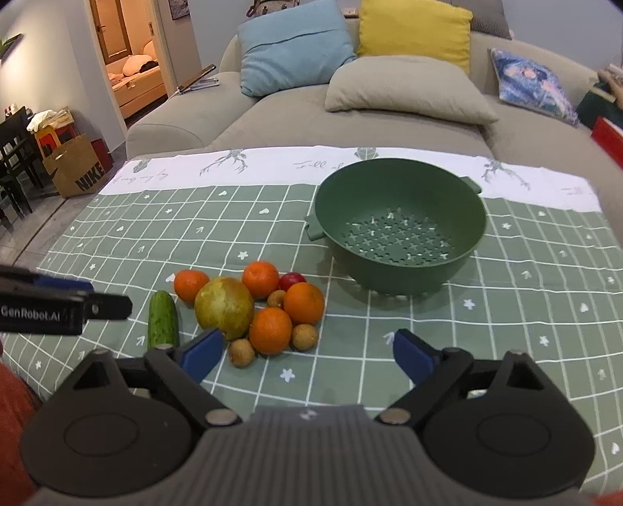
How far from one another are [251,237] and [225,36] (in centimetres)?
138.6

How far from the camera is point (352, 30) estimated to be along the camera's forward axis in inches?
36.14

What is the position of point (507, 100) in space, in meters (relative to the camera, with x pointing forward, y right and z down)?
(0.732, 0.657, -0.517)

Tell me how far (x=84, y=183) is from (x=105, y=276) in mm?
1661

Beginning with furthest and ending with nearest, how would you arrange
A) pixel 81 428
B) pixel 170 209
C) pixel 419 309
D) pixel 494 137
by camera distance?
pixel 494 137 > pixel 170 209 > pixel 419 309 > pixel 81 428

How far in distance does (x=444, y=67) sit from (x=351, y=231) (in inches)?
29.08

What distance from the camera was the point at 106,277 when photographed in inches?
15.29

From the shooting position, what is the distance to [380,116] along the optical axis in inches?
26.34

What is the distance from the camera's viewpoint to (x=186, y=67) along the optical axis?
223.5cm

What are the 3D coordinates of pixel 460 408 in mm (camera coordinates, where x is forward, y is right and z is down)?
(55, 34, 35)

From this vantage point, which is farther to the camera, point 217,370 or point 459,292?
point 459,292

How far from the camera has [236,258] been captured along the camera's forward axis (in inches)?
15.11

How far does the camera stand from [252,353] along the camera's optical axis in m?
0.273

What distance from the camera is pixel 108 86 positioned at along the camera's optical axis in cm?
158.0

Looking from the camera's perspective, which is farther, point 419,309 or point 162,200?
point 162,200

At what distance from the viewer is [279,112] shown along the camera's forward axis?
76.8 centimetres

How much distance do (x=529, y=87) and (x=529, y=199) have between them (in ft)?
2.113
